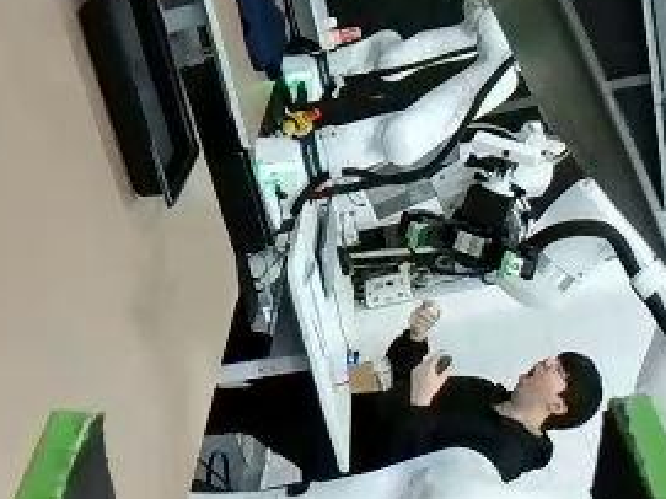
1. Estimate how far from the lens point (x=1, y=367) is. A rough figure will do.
About 45cm
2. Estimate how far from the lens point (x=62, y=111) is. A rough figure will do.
About 59cm
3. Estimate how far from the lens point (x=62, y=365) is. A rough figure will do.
About 52cm
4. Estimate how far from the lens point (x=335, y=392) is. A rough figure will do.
About 225cm
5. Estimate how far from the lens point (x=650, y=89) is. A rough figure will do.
About 482cm
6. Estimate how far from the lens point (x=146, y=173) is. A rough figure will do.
About 71cm
